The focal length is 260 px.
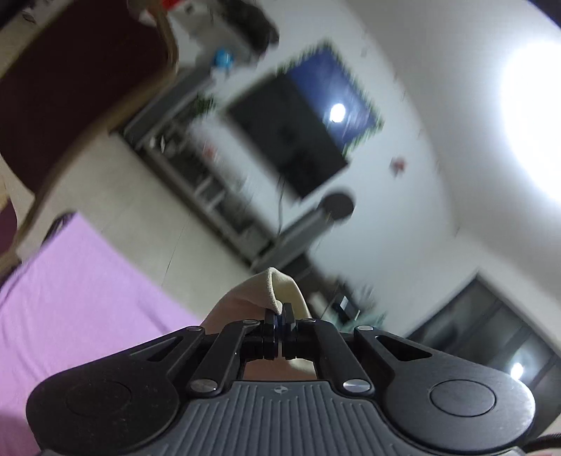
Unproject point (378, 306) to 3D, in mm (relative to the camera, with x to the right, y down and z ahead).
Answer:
(1346, 811, 3423)

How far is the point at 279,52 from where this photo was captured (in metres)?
1.997

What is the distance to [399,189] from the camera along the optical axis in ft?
9.461

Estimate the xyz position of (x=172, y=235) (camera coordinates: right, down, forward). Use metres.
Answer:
(-0.823, -0.096, 1.826)

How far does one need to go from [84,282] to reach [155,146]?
1.983 metres

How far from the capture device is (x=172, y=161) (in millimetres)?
2173

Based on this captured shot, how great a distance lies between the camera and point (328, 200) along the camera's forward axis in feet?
9.050

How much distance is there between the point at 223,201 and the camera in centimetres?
254.5

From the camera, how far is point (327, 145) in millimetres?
2507

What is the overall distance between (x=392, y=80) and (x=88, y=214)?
3078 millimetres

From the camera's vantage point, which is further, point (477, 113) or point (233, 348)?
point (477, 113)

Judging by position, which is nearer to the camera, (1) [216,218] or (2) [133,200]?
(2) [133,200]

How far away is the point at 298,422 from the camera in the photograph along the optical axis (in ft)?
0.156

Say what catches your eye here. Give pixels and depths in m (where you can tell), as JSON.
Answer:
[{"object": "wall-mounted television", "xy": [302, 130], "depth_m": 2.392}, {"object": "dark red chair", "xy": [70, 91]}, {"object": "beige garment", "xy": [281, 288]}, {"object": "pink cloth", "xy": [81, 298], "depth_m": 0.429}]

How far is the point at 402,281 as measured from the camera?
135.91 inches

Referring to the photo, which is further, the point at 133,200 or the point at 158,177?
the point at 158,177

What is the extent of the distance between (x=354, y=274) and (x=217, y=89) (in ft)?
8.677

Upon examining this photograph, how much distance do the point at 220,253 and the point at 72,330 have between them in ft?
6.760
